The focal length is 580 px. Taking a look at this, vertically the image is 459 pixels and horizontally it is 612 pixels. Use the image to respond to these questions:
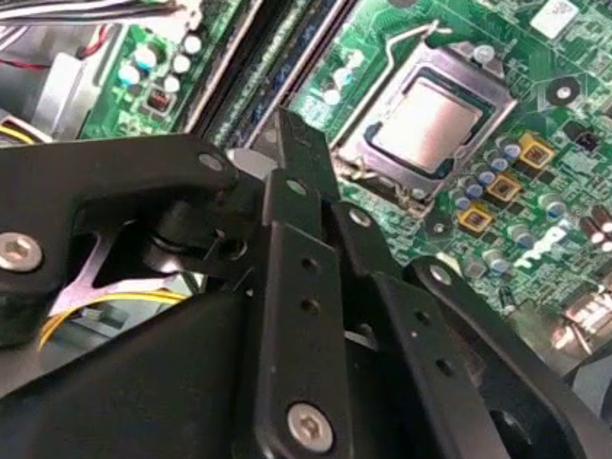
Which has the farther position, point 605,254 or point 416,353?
point 605,254

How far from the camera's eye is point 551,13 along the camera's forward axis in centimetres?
20.8

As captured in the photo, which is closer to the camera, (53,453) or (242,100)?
(53,453)

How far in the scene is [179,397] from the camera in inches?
2.75

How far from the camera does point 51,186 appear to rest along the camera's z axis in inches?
3.34

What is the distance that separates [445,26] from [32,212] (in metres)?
0.173

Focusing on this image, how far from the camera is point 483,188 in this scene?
24.8cm

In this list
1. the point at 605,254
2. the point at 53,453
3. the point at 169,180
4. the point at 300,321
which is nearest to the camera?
the point at 53,453

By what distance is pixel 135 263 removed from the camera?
11.0 cm

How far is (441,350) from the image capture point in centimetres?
9.4

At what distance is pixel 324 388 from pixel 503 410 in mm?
50

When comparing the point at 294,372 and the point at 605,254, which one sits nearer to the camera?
the point at 294,372

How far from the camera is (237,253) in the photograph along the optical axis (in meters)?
0.114

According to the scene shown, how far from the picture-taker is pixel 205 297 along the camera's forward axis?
8.9 cm

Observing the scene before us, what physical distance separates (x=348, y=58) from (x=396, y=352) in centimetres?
14.9

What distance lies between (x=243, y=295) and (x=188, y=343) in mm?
16

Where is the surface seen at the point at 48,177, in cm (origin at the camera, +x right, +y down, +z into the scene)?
(-4.0, -0.8, 8.6)

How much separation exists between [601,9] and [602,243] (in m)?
0.099

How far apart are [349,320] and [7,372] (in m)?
0.060

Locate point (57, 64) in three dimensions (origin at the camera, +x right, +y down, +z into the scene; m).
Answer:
(-0.099, -0.065, 0.216)

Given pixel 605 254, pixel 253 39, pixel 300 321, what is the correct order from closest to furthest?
pixel 300 321 → pixel 253 39 → pixel 605 254

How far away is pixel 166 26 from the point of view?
0.587ft

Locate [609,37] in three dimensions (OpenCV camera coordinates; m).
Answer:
(0.110, -0.070, 0.214)
